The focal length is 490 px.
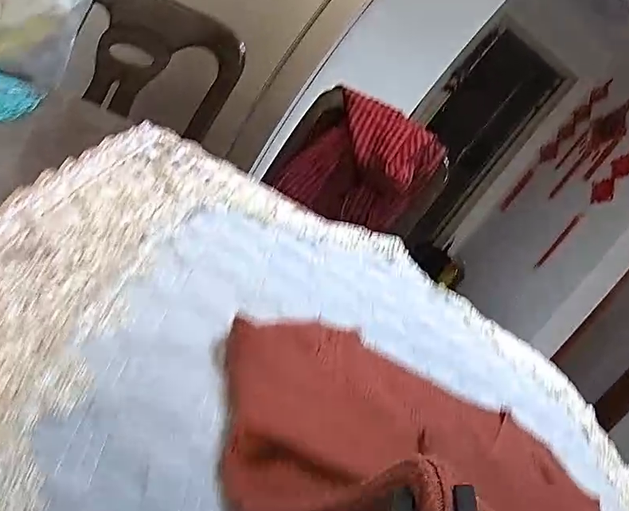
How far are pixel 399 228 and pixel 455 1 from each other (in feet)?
4.043

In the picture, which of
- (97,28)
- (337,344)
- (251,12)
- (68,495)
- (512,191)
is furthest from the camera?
(512,191)

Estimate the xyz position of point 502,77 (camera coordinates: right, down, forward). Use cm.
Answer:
(135.0, -145.1, 347.0)

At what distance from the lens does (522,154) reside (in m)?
3.548

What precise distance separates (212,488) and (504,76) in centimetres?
387.5

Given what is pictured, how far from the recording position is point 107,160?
0.516 m

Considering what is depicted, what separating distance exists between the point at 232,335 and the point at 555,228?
291.0 cm

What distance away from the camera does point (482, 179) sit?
12.229ft

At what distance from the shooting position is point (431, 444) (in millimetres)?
346

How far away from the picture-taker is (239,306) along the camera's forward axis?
0.396 m

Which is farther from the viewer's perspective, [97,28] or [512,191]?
[512,191]

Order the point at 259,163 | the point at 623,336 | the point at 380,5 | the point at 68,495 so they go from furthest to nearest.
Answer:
the point at 623,336 → the point at 380,5 → the point at 259,163 → the point at 68,495

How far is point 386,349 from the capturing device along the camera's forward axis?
46.8cm

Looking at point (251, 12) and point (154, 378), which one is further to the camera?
point (251, 12)

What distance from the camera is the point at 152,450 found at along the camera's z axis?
22.9cm

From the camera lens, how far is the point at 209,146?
1.188 meters

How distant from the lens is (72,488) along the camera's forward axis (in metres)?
0.185

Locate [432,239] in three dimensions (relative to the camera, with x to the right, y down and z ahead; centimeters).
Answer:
(94.6, -14.3, 391.3)

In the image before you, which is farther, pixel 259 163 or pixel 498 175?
pixel 498 175

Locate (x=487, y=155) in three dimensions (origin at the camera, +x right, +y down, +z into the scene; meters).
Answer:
(1.348, -0.853, 3.769)

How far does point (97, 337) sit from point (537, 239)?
305.6 centimetres

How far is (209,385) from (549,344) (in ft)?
8.545

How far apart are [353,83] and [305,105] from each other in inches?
31.37
